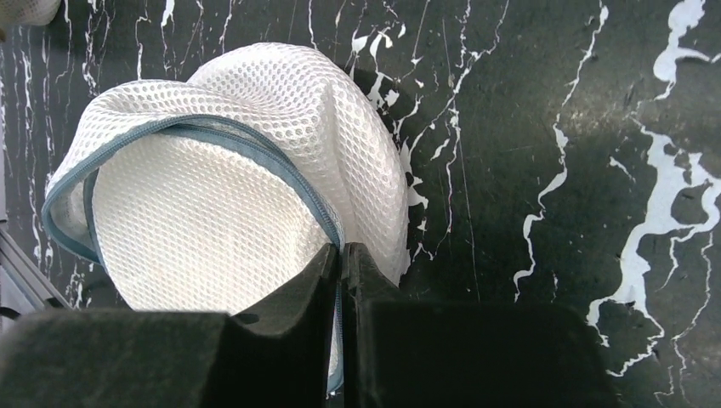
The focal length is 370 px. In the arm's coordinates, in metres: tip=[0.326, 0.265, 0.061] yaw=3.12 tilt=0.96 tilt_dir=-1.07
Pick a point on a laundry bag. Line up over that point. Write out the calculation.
Laundry bag: pixel (229, 169)
Where the gripper would land: (340, 250)
Error right in the picture ≈ -0.043 m
Error up in the picture ≈ 0.033 m
Picture right, in the arm's axes = (cos(yaw), sin(yaw)) = (cos(3.12), sin(3.12)) = (-1.000, 0.022)
Picture up, in the arm's axes = (-sin(yaw), cos(yaw)) = (-0.022, -1.000)
Move = error right × picture right + error up × picture up = -0.043 × (-1.000, 0.022) + 0.033 × (-0.022, -1.000) = (0.042, -0.034) m
Target = tip + move = (0.326, 0.265) + (0.042, -0.034) = (0.368, 0.231) m
Length of the move = √(0.042² + (-0.034)²) = 0.054 m
Lined up before moving (within 0.02 m)? 0.054 ≥ 0.02, so no
